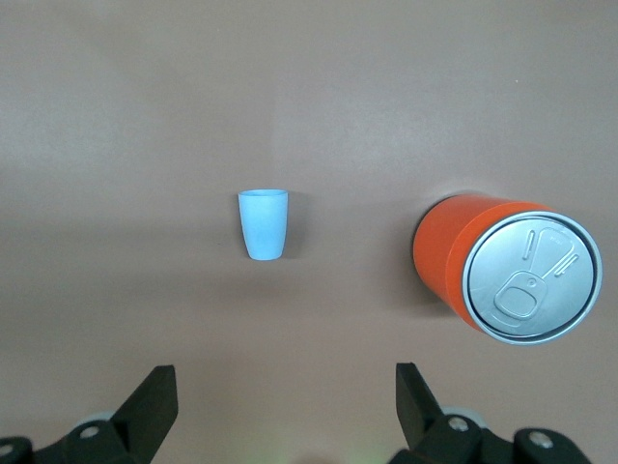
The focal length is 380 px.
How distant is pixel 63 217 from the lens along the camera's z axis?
64.6 centimetres

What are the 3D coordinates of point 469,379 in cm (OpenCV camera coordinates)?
(28.9, 26.6, 67.7)

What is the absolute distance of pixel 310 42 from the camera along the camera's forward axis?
1.930ft

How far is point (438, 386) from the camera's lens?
681 millimetres

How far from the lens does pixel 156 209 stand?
0.640 m

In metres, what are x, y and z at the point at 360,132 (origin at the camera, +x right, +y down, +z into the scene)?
(0.080, -0.164, 0.610)

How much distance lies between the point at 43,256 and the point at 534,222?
0.770 meters

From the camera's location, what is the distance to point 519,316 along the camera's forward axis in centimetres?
44.6

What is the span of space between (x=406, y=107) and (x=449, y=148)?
0.320 feet

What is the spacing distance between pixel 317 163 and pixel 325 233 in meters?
0.118

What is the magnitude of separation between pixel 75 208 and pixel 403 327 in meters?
0.610

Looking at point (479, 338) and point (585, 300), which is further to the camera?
point (479, 338)

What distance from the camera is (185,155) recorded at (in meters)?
0.623

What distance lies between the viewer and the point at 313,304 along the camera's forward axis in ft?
2.171

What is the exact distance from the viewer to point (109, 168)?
24.80 inches

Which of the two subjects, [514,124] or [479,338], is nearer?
[514,124]

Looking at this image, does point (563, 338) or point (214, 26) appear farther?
point (563, 338)
